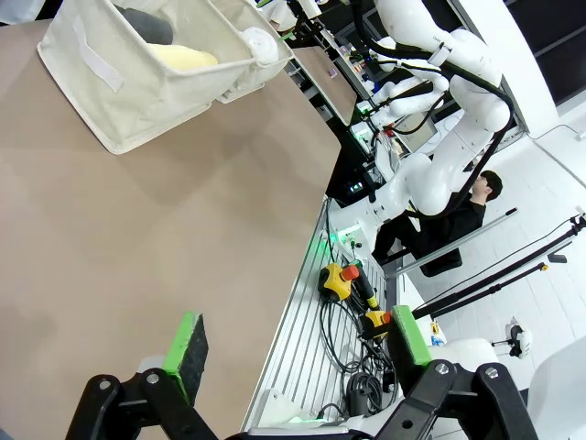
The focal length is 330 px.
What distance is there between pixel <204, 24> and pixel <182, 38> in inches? 2.1
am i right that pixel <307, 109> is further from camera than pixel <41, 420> yep
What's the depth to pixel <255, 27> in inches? 30.1
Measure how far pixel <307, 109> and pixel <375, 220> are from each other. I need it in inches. 16.9
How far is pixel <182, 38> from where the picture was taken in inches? 20.8
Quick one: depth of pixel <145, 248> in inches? 13.6
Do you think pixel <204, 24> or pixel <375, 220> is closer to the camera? pixel <204, 24>
